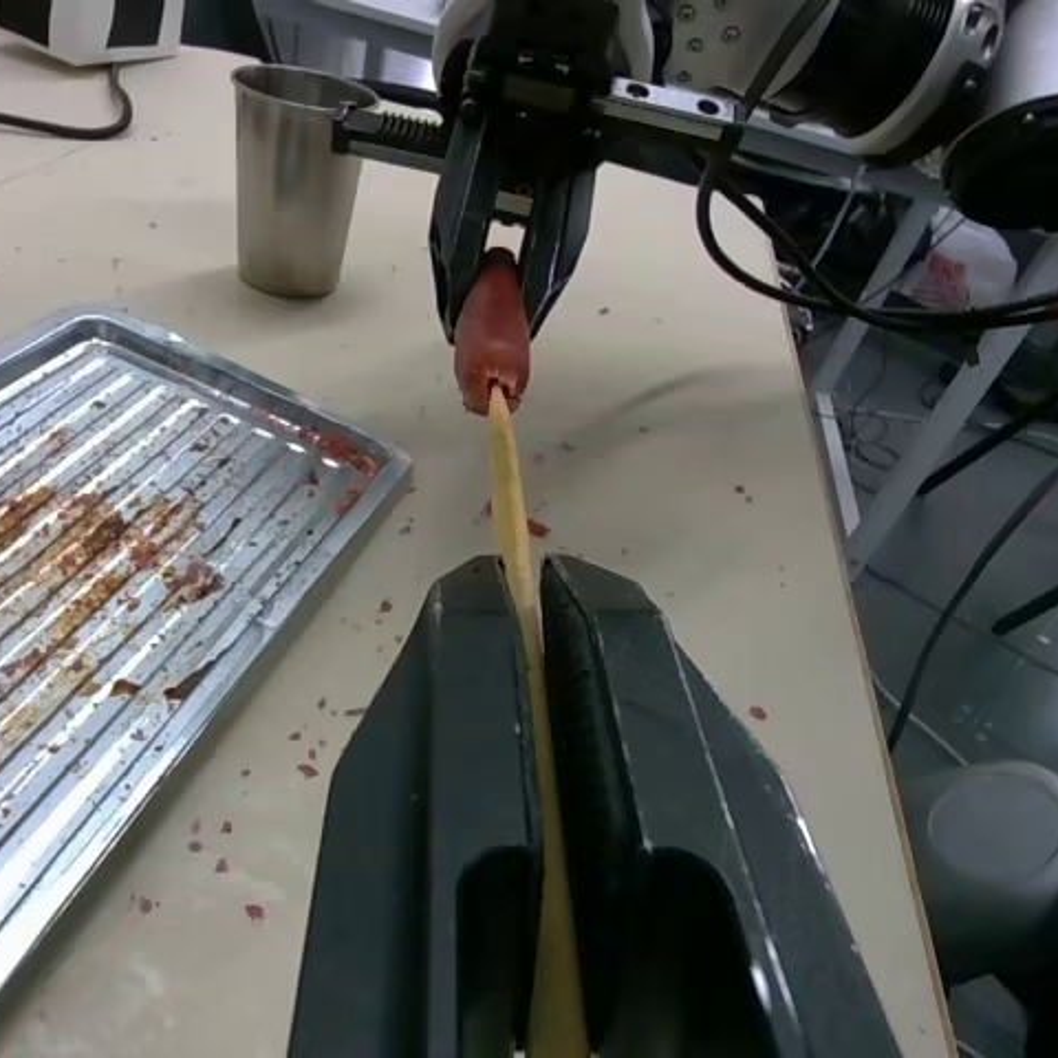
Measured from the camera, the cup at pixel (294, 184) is 36 cm away.
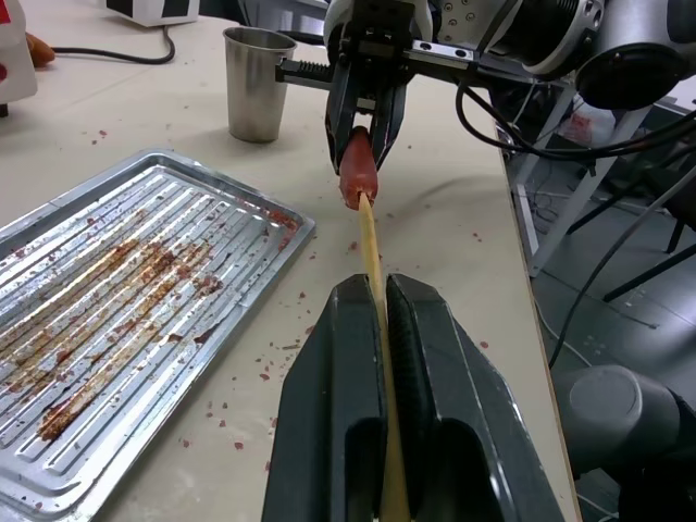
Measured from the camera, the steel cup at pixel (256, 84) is 36 cm away.
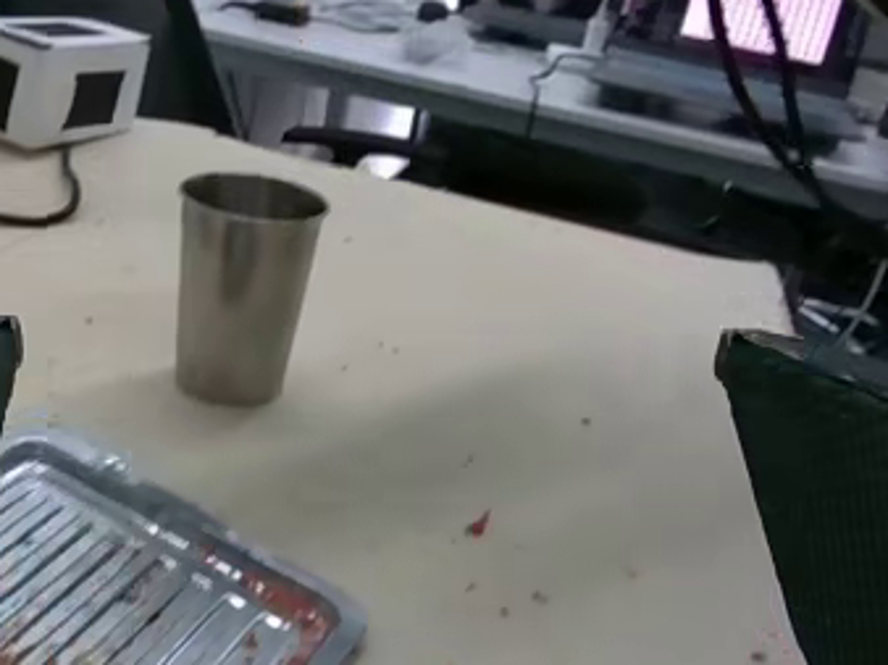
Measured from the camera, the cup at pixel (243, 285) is 41 cm away.
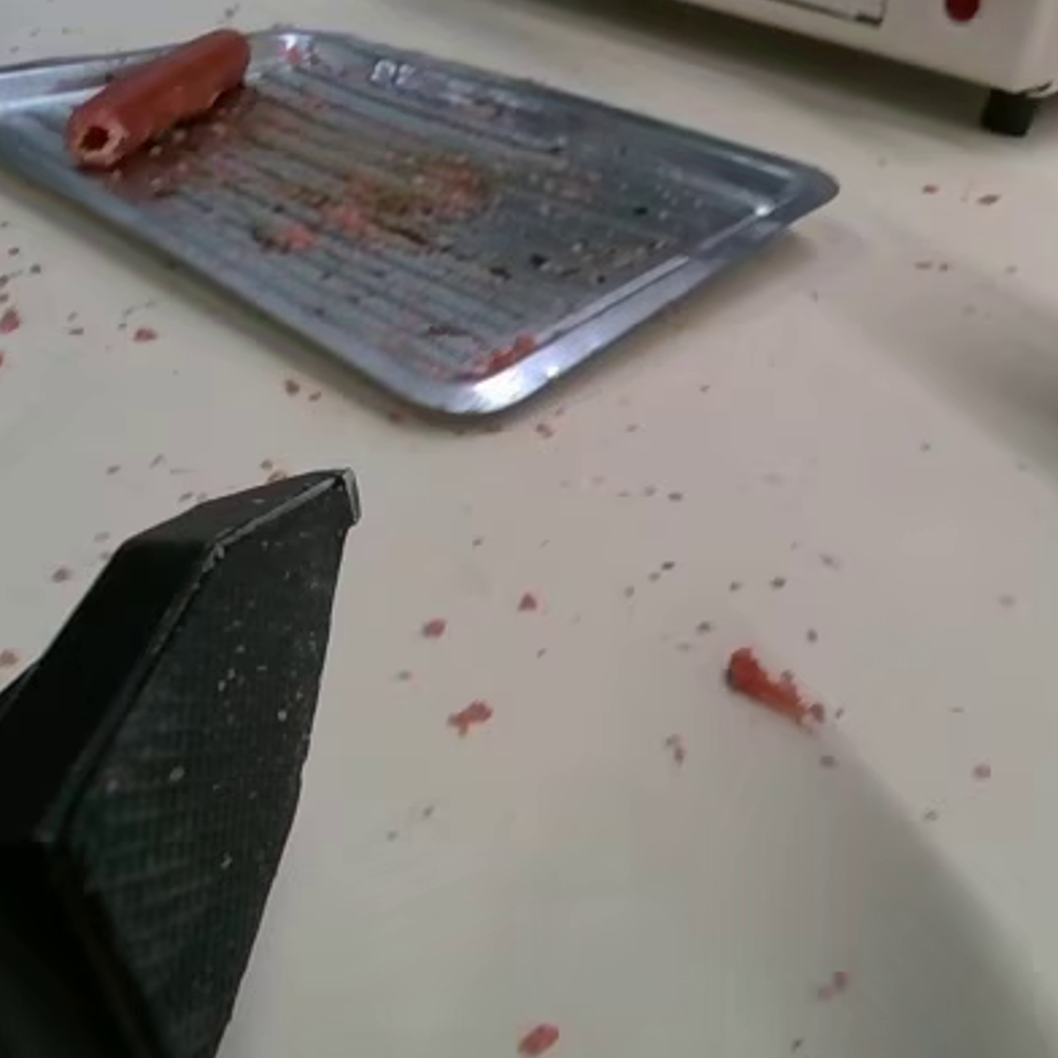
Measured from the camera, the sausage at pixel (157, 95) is 31 cm away.
